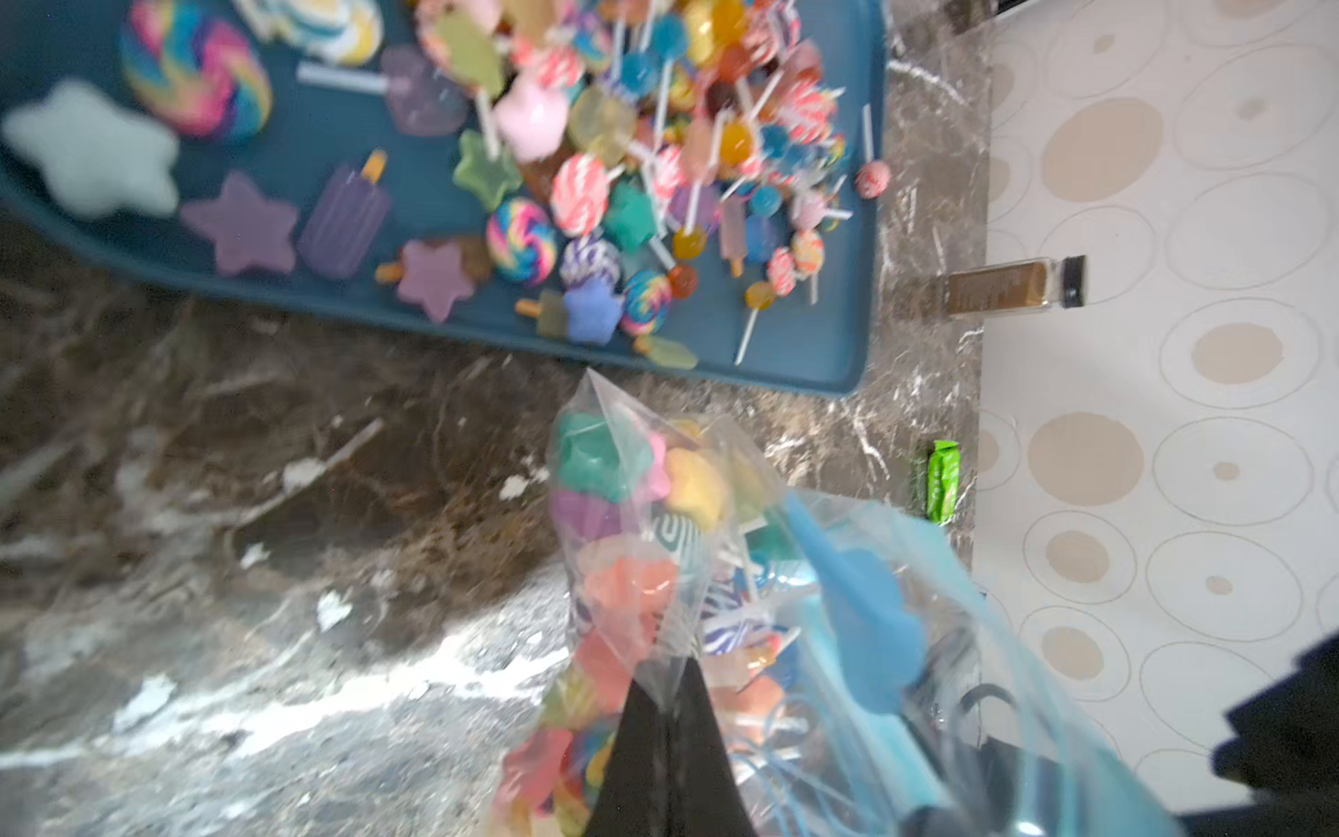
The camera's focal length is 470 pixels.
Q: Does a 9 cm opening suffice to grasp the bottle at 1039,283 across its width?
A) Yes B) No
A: A) Yes
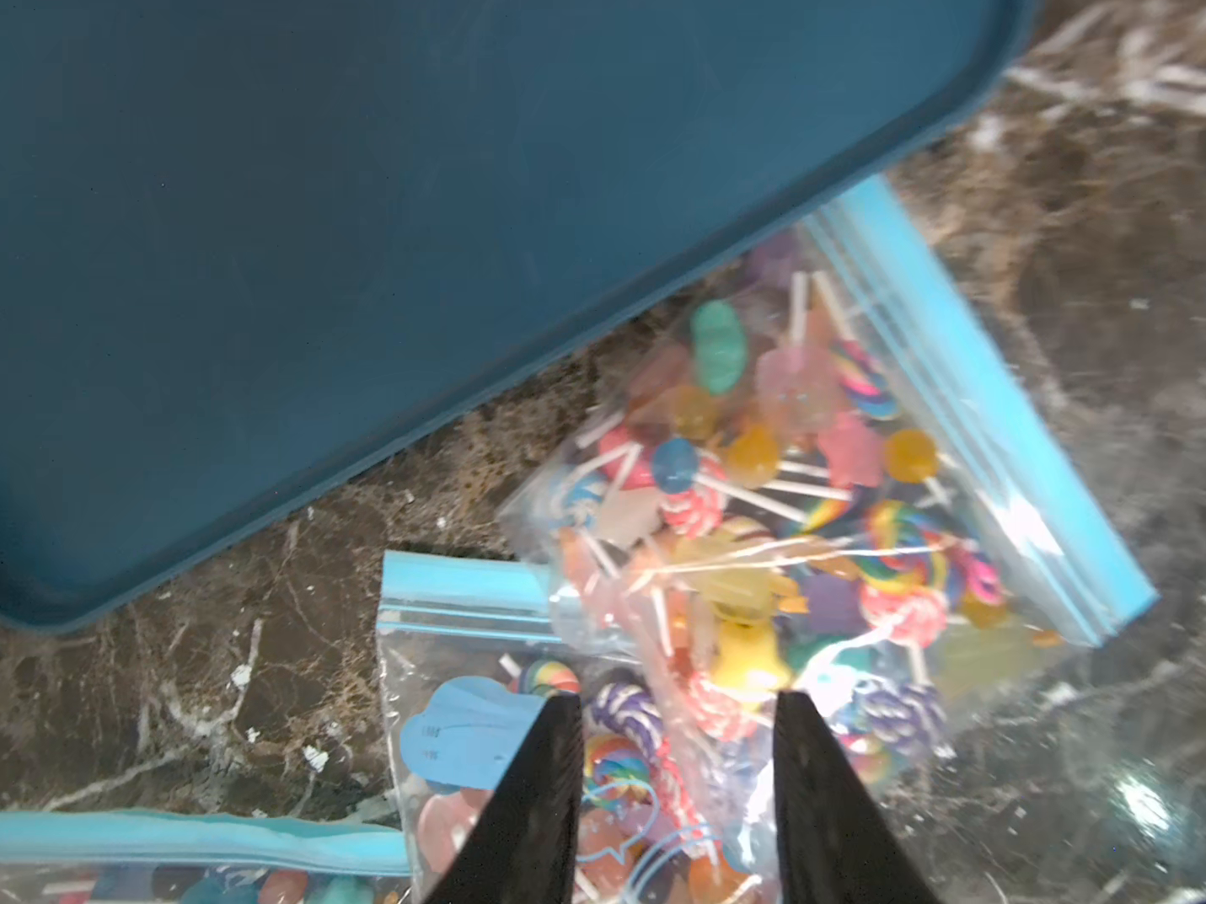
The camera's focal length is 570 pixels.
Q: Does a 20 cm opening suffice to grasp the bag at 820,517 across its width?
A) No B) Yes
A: B) Yes
